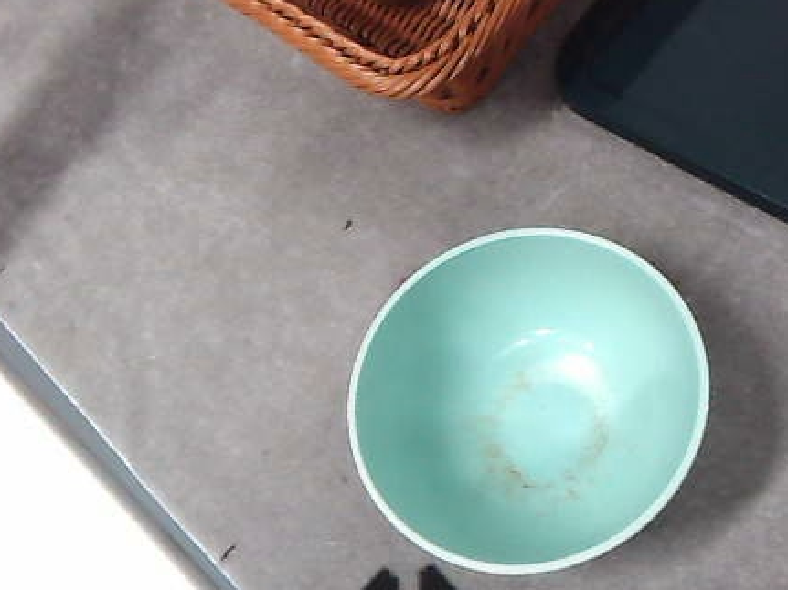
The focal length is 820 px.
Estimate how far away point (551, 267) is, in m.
0.30
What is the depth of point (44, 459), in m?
0.40
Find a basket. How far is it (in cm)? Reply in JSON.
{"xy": [439, 52], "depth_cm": 31.8}
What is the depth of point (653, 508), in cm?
24.1
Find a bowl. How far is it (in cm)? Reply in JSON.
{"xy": [529, 386], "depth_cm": 32.9}
